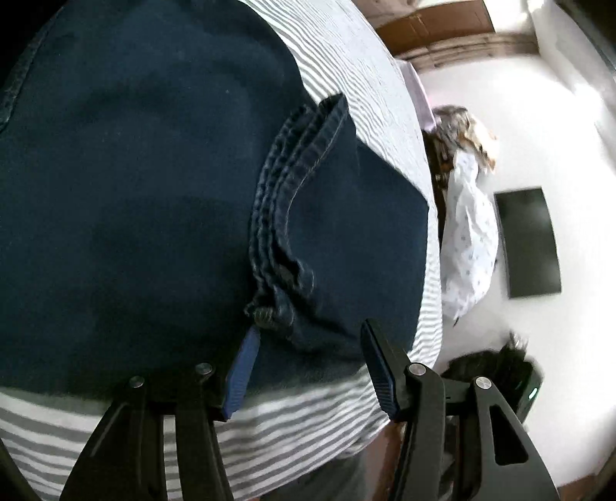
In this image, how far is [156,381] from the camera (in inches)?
2.50

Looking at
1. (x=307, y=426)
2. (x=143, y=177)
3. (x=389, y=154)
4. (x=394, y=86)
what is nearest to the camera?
(x=143, y=177)

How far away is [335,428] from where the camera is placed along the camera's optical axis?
8.14 inches

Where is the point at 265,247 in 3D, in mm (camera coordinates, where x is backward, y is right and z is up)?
(-130, -24, 5)

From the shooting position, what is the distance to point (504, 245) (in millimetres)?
1473

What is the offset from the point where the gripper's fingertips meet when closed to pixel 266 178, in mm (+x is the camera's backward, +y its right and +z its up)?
(-7, -25, 83)

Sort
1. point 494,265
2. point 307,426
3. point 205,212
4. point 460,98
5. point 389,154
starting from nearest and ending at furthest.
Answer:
1. point 205,212
2. point 307,426
3. point 389,154
4. point 494,265
5. point 460,98

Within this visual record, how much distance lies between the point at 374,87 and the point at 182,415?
636mm

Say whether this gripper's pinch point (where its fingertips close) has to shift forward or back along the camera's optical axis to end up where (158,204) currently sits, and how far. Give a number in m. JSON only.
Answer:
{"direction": "back", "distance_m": 0.038}

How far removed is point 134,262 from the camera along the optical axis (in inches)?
3.33

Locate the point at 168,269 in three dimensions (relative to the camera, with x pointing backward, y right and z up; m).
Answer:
(-0.097, -0.065, -0.006)

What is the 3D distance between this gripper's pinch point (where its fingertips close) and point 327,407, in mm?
130

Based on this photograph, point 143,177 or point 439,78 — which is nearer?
point 143,177

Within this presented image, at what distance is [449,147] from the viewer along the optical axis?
158.2 centimetres

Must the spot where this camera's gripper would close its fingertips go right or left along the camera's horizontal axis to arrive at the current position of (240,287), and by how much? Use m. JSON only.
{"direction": "left", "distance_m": 0.037}

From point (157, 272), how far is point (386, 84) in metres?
0.793

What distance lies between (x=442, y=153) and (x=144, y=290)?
216.0 cm

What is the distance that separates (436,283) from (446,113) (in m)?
2.087

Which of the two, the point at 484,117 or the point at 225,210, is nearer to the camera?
the point at 225,210

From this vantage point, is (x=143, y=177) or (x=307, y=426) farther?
(x=307, y=426)

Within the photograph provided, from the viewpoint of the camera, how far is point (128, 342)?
79 millimetres

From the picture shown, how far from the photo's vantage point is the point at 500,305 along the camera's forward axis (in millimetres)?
1511

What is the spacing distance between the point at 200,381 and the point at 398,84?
3.919 feet

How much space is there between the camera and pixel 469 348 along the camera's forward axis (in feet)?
5.350

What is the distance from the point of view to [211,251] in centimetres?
11.3

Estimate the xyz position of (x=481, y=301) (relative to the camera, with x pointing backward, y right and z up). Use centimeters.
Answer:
(-162.9, 151.4, -38.8)

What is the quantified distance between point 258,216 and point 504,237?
2167mm
